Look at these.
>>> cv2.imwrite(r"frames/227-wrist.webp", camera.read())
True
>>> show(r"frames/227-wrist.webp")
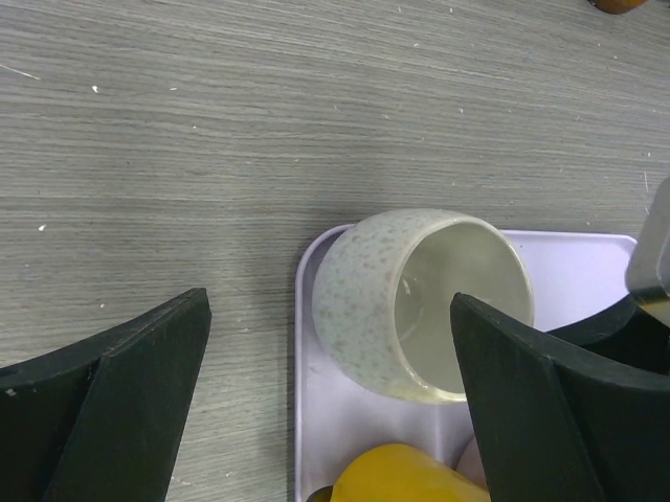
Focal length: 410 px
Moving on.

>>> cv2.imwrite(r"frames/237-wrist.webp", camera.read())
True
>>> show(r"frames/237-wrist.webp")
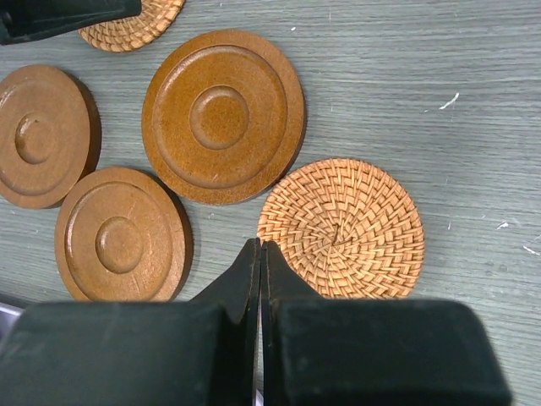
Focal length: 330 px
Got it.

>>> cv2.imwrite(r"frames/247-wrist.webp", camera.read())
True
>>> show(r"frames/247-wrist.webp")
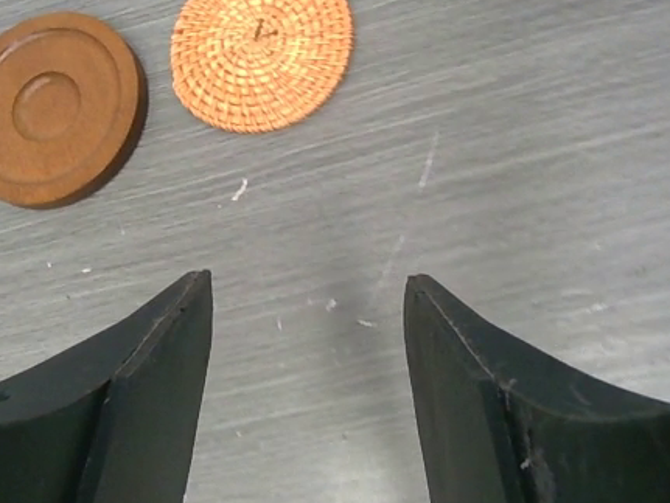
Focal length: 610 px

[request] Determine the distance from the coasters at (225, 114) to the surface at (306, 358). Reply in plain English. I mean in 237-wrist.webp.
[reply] Straight line: 19.8 centimetres.
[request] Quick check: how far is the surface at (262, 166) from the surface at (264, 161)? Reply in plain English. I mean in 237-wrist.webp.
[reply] Straight line: 0.3 centimetres.
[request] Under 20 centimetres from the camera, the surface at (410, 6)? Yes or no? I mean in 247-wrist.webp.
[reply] No
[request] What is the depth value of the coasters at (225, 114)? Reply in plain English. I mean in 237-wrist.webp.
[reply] It's 21.2 centimetres away.
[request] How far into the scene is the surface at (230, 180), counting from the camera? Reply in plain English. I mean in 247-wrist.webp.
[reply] 30.0 centimetres from the camera.
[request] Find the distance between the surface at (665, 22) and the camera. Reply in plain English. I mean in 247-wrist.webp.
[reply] Estimated at 28.0 centimetres.
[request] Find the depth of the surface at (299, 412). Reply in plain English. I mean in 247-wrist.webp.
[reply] Roughly 27.7 centimetres.
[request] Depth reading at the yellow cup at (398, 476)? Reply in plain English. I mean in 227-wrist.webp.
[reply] The depth is 21.2 centimetres.
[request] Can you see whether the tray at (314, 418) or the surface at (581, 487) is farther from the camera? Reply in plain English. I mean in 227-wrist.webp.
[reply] Looks like the tray at (314, 418).
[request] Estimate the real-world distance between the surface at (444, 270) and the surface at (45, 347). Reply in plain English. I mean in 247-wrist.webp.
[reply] It comes to 19.9 centimetres.
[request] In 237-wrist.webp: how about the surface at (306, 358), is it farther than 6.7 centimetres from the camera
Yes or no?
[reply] No
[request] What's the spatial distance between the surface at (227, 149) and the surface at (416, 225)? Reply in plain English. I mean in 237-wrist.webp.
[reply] Somewhere around 11.9 centimetres.
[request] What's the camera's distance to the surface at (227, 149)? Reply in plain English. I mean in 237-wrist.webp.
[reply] Roughly 20.9 centimetres from the viewpoint.
